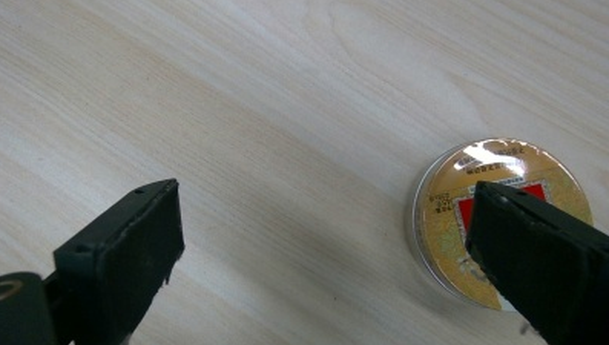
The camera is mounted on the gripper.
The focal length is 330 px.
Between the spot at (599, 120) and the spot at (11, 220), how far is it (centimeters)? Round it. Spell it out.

Twenty-nine centimetres.

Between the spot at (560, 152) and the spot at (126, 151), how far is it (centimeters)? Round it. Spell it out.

Twenty-one centimetres.

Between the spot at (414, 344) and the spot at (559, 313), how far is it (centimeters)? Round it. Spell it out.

Ten centimetres.

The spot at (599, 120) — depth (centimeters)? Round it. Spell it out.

Seventeen centimetres.

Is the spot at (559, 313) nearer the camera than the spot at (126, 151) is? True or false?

True.

